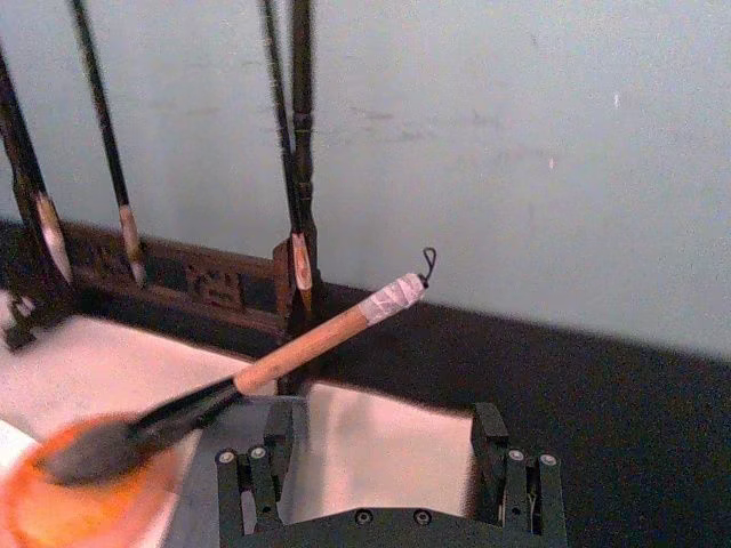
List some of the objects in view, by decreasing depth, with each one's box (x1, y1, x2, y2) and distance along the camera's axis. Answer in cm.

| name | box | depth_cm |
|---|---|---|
| dark wooden brush rack | [62, 223, 296, 342] | 33.4 |
| orange bowl | [0, 414, 178, 548] | 24.8 |

